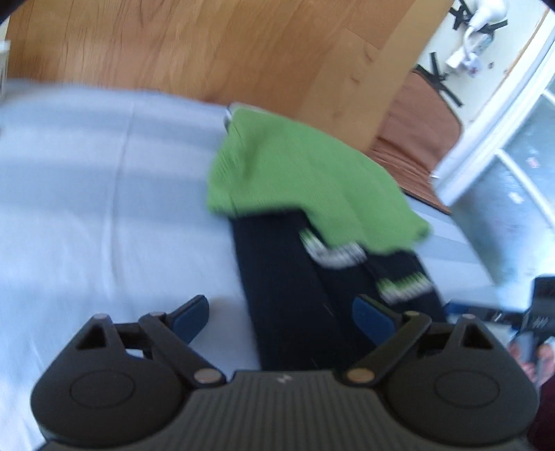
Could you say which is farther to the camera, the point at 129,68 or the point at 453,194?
the point at 453,194

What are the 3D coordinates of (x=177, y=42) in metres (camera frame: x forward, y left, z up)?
(0.265, 0.150, 0.277)

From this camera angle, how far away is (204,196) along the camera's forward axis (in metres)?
0.205

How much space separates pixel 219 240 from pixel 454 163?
73.7 cm

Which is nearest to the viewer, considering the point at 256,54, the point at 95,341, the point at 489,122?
the point at 95,341

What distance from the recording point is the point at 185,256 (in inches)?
6.35

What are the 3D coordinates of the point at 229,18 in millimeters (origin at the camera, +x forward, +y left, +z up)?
(261, 75, 310)

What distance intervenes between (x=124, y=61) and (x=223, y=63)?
153 mm

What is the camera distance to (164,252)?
0.508 ft

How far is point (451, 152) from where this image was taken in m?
0.614

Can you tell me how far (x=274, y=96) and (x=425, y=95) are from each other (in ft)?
1.110

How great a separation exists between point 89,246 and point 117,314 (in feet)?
0.161

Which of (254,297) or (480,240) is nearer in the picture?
(254,297)

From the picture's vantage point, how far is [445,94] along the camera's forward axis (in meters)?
0.454

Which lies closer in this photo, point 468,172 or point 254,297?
point 254,297

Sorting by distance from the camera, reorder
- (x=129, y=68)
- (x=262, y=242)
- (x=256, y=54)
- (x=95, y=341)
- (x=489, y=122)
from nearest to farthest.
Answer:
(x=95, y=341)
(x=262, y=242)
(x=129, y=68)
(x=256, y=54)
(x=489, y=122)

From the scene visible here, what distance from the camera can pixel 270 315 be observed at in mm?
155

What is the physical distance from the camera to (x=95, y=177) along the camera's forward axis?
0.160 meters

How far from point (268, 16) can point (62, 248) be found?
381 millimetres

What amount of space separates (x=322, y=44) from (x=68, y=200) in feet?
1.325

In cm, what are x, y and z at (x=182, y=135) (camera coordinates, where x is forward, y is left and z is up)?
(25.1, 10.9, 11.2)

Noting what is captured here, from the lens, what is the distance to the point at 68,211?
0.432 ft

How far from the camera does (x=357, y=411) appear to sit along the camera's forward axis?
0.151 feet
